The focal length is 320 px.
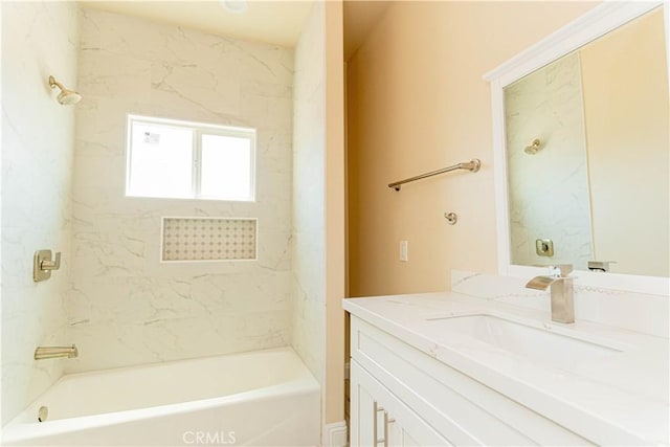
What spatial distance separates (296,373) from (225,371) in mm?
514

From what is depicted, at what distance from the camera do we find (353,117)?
2676 millimetres

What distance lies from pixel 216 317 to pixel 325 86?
1.65m

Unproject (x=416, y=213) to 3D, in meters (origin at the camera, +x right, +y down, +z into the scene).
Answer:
(0.47, -0.06, 1.81)

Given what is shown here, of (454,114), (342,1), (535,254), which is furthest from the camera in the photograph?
(342,1)

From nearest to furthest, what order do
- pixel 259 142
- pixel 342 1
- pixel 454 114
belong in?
pixel 454 114, pixel 342 1, pixel 259 142

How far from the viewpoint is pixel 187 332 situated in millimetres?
2105

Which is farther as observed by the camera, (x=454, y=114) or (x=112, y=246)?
(x=112, y=246)

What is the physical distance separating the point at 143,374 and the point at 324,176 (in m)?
1.63

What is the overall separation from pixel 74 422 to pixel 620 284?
209 centimetres

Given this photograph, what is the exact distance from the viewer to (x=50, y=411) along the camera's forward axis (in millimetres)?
1593

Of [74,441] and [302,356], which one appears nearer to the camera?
[74,441]

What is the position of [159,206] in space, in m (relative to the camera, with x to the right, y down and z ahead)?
(-1.16, -0.11, 2.09)

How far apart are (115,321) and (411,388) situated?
1.95 metres

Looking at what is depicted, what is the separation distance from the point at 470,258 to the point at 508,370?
2.87 ft

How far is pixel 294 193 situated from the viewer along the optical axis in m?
2.31

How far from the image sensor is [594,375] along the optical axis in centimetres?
54

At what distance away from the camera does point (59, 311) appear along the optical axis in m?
1.78

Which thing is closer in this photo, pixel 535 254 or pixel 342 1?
pixel 535 254

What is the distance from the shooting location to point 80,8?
6.45 ft

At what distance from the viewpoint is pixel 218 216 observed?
2.21 metres

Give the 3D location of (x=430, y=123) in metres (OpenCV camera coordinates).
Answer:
(0.51, -0.54, 1.69)

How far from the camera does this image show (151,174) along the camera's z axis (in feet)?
7.13
